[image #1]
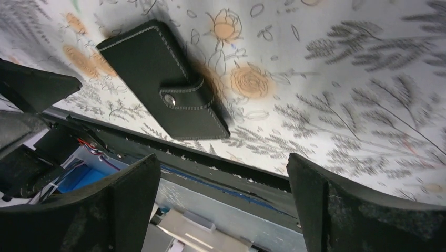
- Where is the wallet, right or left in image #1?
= left
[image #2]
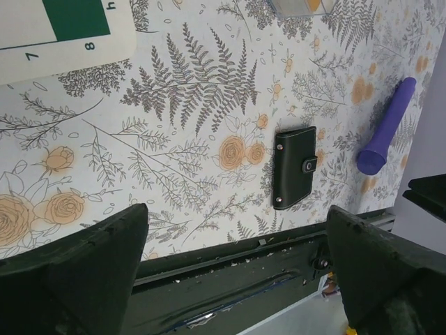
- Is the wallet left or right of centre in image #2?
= right
